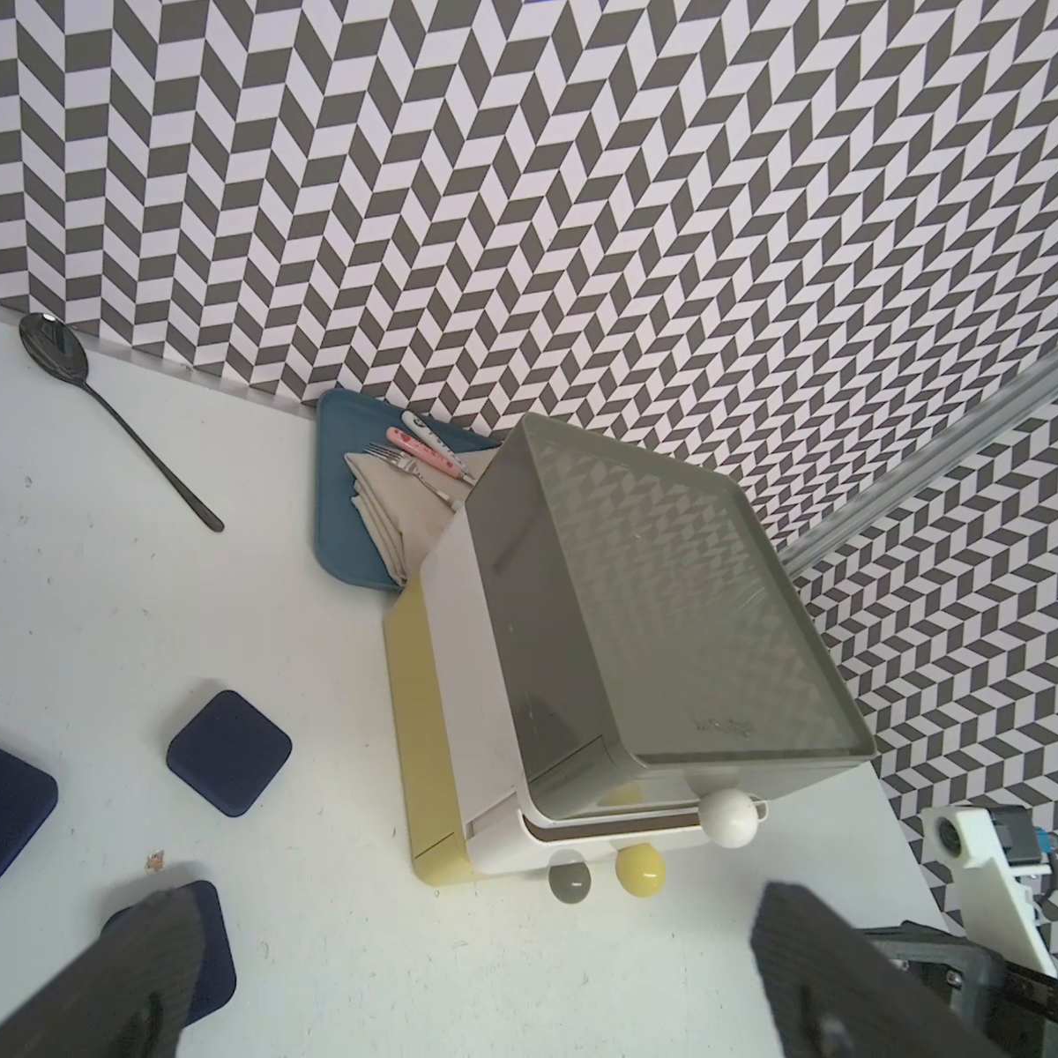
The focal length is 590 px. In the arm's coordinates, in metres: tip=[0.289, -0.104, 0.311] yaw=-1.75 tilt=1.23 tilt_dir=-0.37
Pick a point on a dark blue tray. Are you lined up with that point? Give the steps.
Dark blue tray: at (343, 542)
Spot straight below the gripper: (169, 1046)
Error right in the image ≈ 0.045 m
Error up in the image ≈ 0.317 m
Image right, in the arm's axes = (cos(yaw), sin(yaw)) = (cos(-1.75), sin(-1.75)) = (-0.178, -0.984)
Image up, in the arm's axes = (-sin(yaw), cos(yaw)) = (0.984, -0.178)
Move = error right × image right + error up × image up = 0.045 × (-0.178, -0.984) + 0.317 × (0.984, -0.178) = (0.304, -0.101) m
Target = tip + move = (0.289, -0.104) + (0.304, -0.101) = (0.593, -0.205) m
Distance to move = √(0.304² + (-0.101)²) = 0.320 m
Lined up (within 0.02 m)? 0.320 ≥ 0.02, so no
